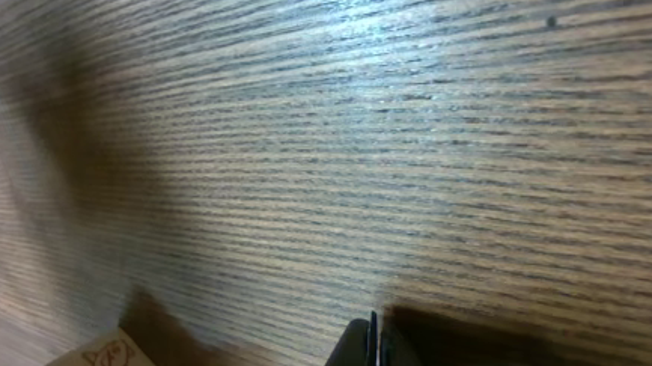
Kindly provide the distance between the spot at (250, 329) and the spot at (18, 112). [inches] approx 4.4 in
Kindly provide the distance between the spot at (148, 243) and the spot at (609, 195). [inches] approx 4.8 in
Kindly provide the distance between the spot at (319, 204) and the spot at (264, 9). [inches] approx 1.5 in
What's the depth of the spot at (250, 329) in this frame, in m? It's roughly 0.128 m from the lens.
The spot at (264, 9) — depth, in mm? Depth: 93 mm.
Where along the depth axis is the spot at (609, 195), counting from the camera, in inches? Maybe 2.5 in.
